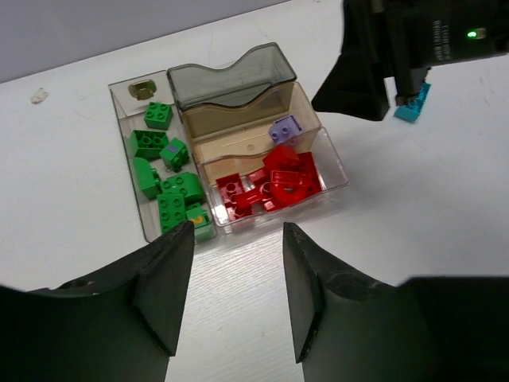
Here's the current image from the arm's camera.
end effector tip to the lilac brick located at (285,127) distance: 277 mm
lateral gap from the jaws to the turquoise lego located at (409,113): 238 mm to the right
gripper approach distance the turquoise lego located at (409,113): 299 mm
